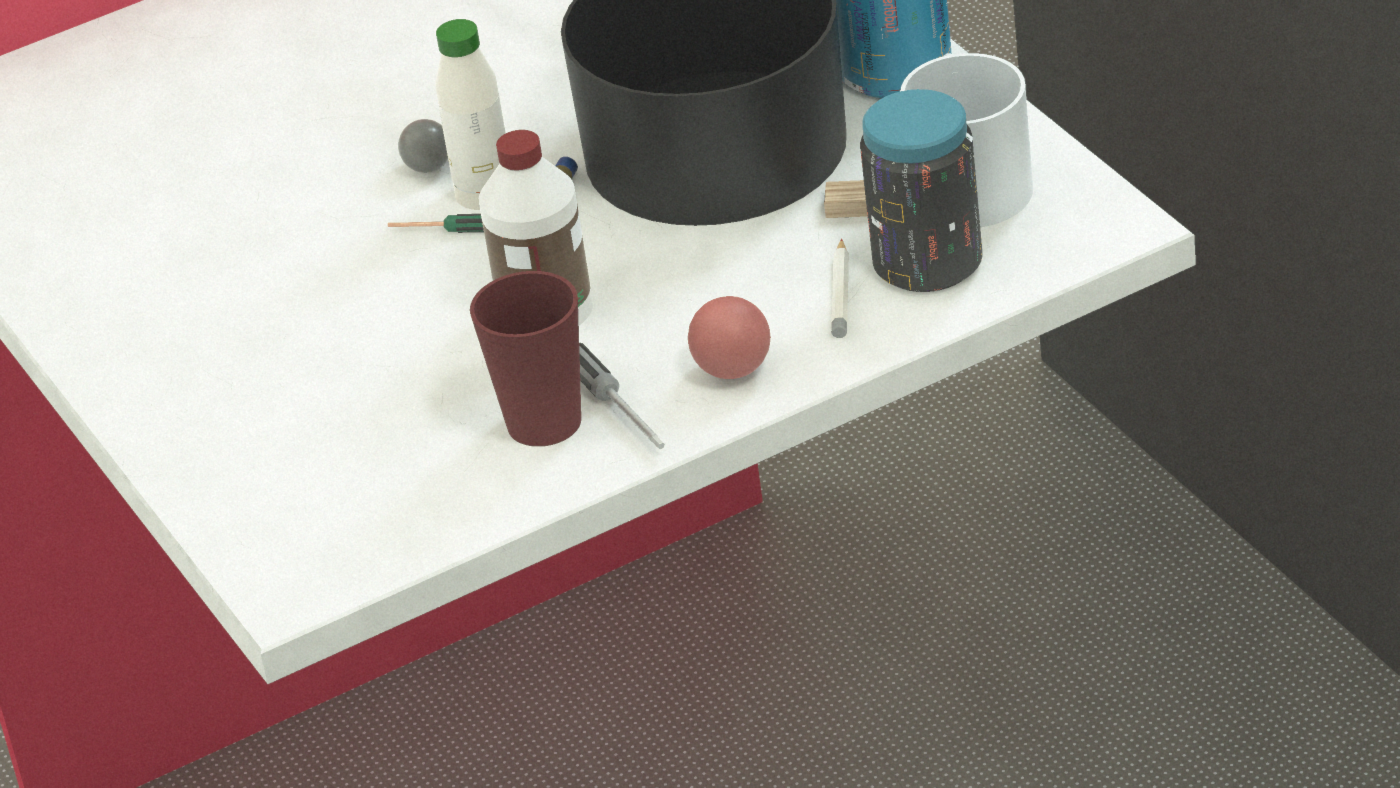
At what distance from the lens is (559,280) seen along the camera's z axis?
282.7 centimetres

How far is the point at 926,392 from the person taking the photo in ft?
13.430

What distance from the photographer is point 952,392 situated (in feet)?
13.415

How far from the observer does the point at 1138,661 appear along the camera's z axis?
3.757 m

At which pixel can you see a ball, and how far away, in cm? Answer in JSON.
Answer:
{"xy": [423, 146], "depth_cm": 309.7}

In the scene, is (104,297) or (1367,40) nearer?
(104,297)

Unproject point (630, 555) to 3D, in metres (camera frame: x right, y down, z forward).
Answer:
(-0.065, 0.151, 3.938)

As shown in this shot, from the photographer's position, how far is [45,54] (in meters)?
3.313

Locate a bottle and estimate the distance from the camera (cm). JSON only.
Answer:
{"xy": [467, 109], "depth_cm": 302.4}

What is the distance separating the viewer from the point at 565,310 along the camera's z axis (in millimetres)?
2837

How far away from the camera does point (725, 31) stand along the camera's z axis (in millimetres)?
3157

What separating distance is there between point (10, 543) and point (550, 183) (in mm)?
870

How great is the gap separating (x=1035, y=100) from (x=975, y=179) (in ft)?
3.276

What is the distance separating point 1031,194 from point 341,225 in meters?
0.505

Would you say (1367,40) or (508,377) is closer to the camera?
(508,377)

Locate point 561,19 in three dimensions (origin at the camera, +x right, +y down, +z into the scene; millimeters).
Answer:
(-107, -290, 3268)

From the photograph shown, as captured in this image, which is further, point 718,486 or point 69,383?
point 718,486

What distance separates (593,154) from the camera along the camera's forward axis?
3.053 meters

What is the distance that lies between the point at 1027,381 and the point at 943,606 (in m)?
0.334
